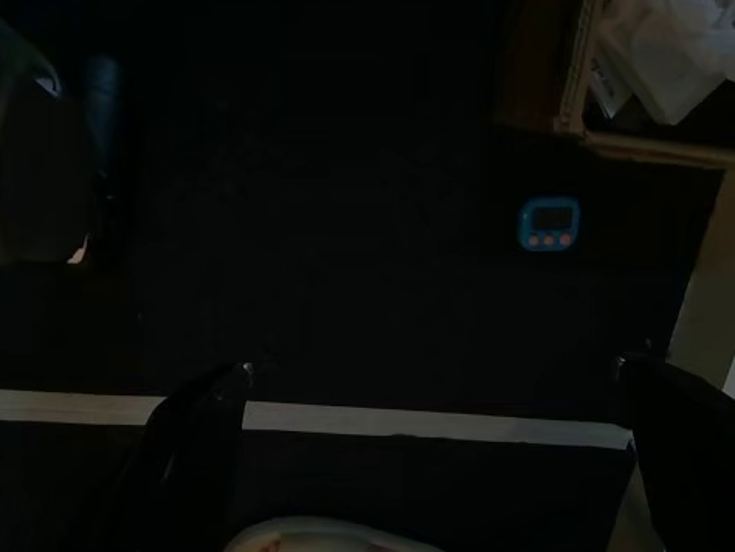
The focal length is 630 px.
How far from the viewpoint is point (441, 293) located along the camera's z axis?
619 millimetres

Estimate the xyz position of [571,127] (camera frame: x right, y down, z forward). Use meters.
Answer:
(0.121, -0.088, 0.370)

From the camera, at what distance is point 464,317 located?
0.628 metres

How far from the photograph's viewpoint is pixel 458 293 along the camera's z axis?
2.034 feet

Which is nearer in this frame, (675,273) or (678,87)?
(678,87)

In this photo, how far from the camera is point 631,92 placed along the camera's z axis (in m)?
0.441

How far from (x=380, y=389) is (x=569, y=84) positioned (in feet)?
1.224

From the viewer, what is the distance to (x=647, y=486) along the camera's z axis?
0.094 meters

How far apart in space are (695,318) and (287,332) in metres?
0.406

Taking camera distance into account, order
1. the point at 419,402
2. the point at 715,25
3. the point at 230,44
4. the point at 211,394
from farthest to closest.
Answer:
1. the point at 419,402
2. the point at 230,44
3. the point at 715,25
4. the point at 211,394

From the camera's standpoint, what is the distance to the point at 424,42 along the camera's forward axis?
541mm

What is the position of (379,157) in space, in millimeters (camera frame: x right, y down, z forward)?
(11, -108, 573)

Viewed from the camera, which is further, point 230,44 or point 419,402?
point 419,402

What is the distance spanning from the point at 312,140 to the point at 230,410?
0.491m

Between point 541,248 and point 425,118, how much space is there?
0.171 m

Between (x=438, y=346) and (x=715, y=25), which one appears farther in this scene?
(x=438, y=346)

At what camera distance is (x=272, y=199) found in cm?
58.1

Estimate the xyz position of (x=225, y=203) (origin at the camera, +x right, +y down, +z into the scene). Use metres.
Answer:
(-0.130, -0.066, 0.579)

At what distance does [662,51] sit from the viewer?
0.396m

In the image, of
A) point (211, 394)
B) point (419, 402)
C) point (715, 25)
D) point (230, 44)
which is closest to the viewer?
point (211, 394)

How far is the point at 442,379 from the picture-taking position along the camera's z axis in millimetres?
645

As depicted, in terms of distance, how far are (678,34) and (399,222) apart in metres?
0.287

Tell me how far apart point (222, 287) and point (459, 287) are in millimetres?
230
